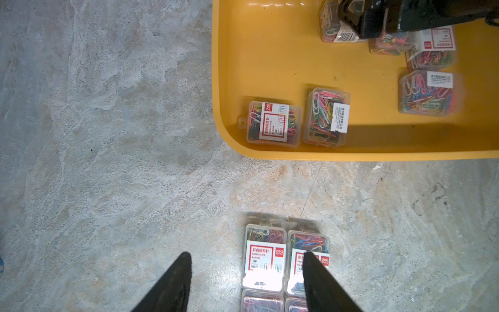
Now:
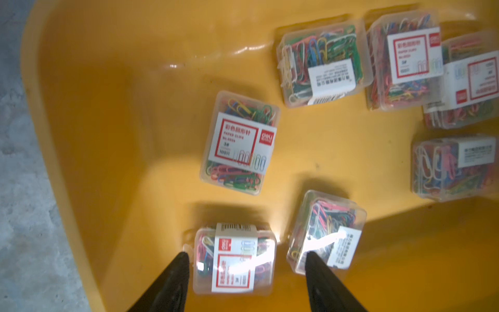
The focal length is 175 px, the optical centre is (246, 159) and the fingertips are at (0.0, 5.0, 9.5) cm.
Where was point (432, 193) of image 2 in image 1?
[412, 107]
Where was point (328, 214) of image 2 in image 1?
[325, 99]
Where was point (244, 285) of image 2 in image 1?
[281, 136]
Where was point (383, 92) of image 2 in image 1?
[379, 39]
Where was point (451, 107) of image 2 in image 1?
[421, 50]
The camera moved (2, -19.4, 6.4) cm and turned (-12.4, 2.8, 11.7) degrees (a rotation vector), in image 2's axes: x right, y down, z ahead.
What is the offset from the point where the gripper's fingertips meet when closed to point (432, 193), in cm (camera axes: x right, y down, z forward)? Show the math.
Same point in image 1: (412, 107)
Lens distortion: small
With the camera's turn undone = (412, 107) rotated by (12.4, -2.8, -11.7) degrees = (396, 30)
Parallax in y = 30 − 193 = -163 px
Pixels from centre = 30 − 159 = -129 px
Depth = (focal length × move down − pixels from centre × move ahead) ÷ parallax = (175 × (-19.4) − (-129) × 6.4) ÷ (-163) = (-3395 − (-825.6)) ÷ (-163) = -2569.4 ÷ (-163) = 15.8 cm
Right of the camera ≈ 16.8 cm
Down from the camera ≈ 2.8 cm
Offset = (right, down, depth) − fingertips = (16.8, 2.8, 15.8) − (0.0, 5.0, 9.5) = (16.8, -2.2, 6.3) cm
Between the fingers? no
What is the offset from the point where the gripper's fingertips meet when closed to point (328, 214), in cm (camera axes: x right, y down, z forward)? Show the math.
Same point in image 1: (325, 99)
Lens distortion: small
With the camera's turn undone = (325, 99) rotated by (12.4, -2.8, -11.7) degrees = (304, 38)
Parallax in y = 38 − 214 = -176 px
Pixels from centre = 38 − 159 = -121 px
Depth = (focal length × move down − pixels from centre × move ahead) ÷ parallax = (175 × (-19.4) − (-121) × 6.4) ÷ (-176) = (-3395 − (-774.4)) ÷ (-176) = -2620.6 ÷ (-176) = 14.9 cm
Right of the camera ≈ 7.0 cm
Down from the camera ≈ 4.4 cm
Offset = (right, down, depth) − fingertips = (7.0, 4.4, 14.9) − (0.0, 5.0, 9.5) = (7.0, -0.6, 5.4) cm
Between the fingers? no
